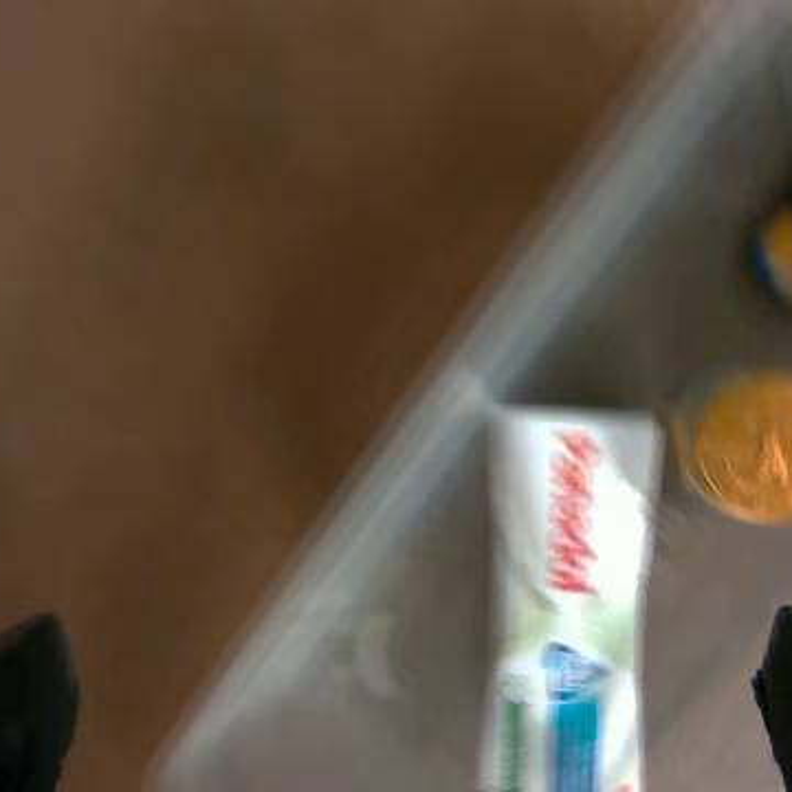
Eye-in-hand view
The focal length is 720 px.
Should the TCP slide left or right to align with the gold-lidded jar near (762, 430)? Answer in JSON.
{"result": "right"}

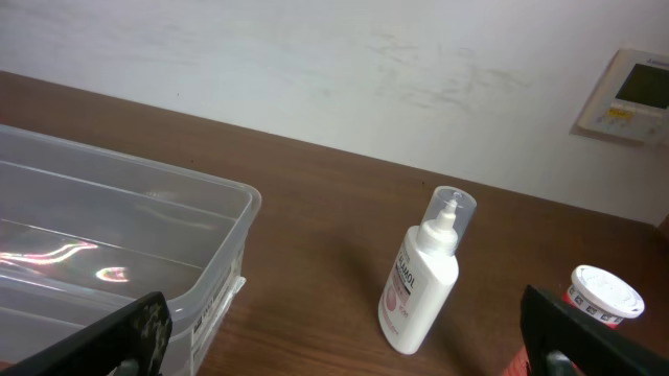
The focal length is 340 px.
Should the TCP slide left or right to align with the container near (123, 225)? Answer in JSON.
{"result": "left"}

